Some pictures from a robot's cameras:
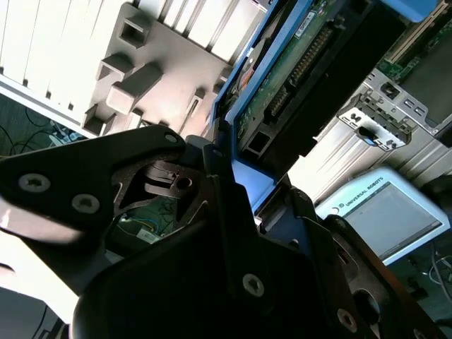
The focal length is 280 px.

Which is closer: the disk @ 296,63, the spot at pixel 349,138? the disk @ 296,63
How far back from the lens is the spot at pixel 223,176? roughly 10.4cm
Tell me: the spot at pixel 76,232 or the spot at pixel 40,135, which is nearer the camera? the spot at pixel 76,232
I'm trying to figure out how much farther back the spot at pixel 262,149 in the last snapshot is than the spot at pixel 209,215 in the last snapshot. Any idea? roughly 3.9cm
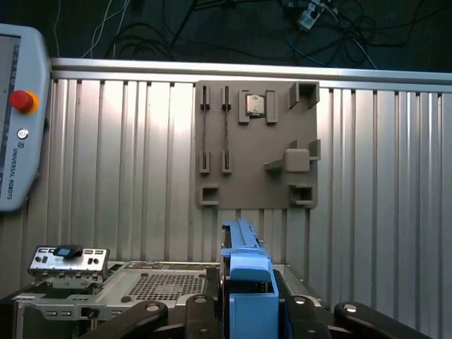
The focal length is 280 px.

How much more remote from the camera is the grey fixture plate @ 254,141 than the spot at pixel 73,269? roughly 13.9cm
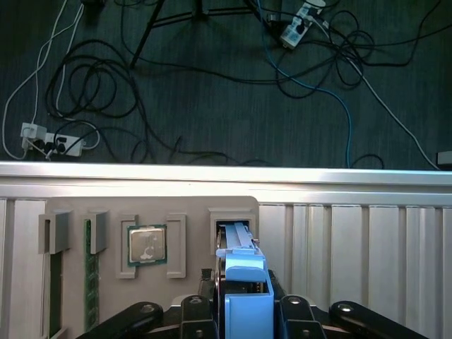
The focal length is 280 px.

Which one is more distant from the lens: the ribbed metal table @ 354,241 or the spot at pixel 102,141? the spot at pixel 102,141
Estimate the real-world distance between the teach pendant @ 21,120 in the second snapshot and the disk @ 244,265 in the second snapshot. roughly 47.1cm
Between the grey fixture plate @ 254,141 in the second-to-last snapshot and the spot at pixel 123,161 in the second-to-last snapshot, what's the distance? roughly 22.5cm
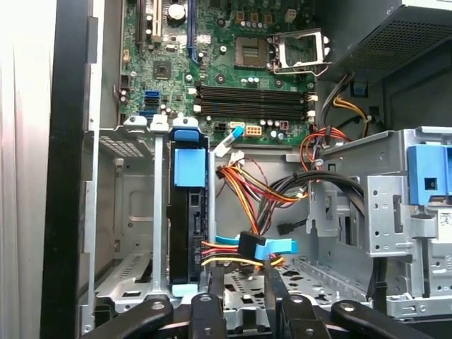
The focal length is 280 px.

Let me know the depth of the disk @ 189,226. roughly 19.5cm
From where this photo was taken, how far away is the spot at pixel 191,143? roughly 20.0cm
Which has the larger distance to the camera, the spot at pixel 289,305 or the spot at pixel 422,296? the spot at pixel 422,296
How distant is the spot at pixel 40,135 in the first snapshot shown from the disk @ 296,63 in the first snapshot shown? roughly 165.1cm
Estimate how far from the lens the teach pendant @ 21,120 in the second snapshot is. roughly 43.4cm
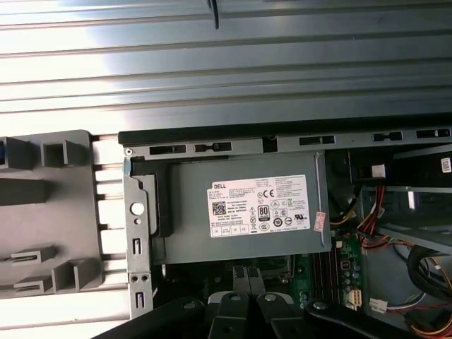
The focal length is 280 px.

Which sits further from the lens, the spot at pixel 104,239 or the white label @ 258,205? the spot at pixel 104,239
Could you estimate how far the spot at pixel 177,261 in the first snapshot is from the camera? roughly 7.1cm
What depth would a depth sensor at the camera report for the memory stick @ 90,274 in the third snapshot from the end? roughly 25.2cm
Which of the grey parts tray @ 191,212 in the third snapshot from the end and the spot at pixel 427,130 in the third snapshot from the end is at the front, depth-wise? the grey parts tray @ 191,212 in the third snapshot from the end
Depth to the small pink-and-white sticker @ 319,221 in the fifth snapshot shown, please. roughly 21.7cm
